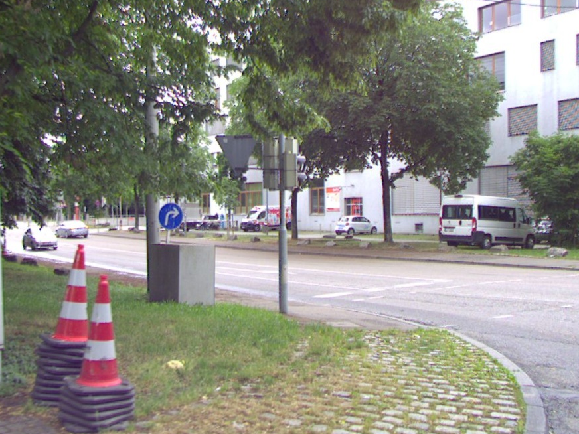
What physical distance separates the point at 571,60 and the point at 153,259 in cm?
3854

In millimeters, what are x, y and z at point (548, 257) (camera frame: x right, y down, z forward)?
(9478, 1435, 25855)

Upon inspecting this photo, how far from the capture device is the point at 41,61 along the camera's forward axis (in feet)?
21.2

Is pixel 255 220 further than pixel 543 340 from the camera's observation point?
Yes

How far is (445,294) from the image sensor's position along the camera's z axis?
51.1ft

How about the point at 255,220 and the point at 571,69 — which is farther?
the point at 255,220

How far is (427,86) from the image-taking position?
3369 centimetres

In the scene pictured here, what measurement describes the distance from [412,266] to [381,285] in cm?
655

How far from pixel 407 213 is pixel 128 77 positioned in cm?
4886

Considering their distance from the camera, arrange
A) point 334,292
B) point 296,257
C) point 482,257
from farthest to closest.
point 296,257
point 482,257
point 334,292

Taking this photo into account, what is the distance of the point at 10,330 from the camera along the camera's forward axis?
7.85 meters

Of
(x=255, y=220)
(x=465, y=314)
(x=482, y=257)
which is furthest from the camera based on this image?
(x=255, y=220)

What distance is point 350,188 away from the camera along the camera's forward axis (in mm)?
60378

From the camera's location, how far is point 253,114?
33.2ft

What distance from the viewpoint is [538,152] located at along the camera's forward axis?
102 ft

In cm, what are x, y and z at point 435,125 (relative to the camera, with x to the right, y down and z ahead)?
(699, -429, 3315)

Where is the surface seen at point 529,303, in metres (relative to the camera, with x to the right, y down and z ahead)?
(4.66, 1.64, 13.64)

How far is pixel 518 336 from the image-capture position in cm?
983

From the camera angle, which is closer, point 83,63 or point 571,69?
point 83,63

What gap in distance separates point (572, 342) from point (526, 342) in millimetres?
573

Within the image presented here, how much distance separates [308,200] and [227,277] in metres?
43.9

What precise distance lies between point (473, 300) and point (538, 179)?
17.3m

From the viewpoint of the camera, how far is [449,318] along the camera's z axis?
11.9m
